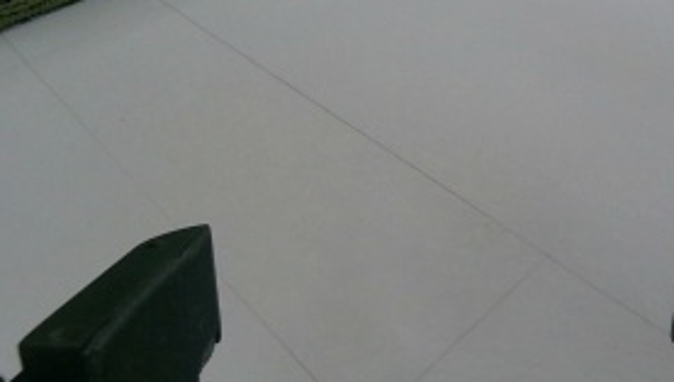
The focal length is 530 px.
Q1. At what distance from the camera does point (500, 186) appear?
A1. Roughly 21.9 cm from the viewpoint.

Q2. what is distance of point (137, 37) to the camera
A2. It's 34.4 cm away.

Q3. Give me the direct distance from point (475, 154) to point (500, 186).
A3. About 2.2 cm, straight-line.

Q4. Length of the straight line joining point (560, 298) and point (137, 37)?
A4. Estimated: 29.1 cm.

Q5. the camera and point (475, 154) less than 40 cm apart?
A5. yes

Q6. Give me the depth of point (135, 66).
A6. I'd estimate 32.1 cm.

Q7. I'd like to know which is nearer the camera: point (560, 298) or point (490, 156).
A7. Point (560, 298) is in front.

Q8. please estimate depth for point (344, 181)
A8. Point (344, 181) sits about 23.4 cm away.

